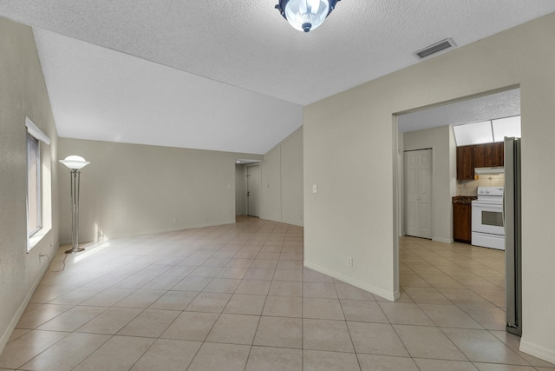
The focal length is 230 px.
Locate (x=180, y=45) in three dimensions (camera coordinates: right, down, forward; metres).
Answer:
(-0.82, -1.19, 1.98)

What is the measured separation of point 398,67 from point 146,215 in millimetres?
6064

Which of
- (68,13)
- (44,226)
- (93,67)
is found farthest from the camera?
(44,226)

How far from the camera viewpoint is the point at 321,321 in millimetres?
2164

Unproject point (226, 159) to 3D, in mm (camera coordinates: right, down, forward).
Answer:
(-1615, -828, 7391)

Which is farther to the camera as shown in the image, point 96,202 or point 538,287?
point 96,202

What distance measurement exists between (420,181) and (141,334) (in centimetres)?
577

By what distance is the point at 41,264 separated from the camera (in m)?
3.15

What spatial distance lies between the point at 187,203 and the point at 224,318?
488cm

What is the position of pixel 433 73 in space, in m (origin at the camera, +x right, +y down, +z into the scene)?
(1.48, -1.06, 2.21)

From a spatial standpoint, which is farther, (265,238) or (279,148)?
(279,148)

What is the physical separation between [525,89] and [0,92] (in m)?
4.04

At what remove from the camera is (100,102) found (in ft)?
12.9

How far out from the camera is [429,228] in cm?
516

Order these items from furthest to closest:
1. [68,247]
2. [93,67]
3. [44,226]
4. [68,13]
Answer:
1. [68,247]
2. [44,226]
3. [93,67]
4. [68,13]

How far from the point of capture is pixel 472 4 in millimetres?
1533

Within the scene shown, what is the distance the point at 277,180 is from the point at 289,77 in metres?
5.21

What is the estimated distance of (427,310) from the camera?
91.9 inches

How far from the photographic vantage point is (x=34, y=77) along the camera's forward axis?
9.09 ft

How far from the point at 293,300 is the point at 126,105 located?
4.23 meters

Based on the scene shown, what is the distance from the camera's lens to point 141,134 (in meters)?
5.28

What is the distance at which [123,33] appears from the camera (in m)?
1.82

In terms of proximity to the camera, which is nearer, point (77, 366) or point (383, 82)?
point (77, 366)
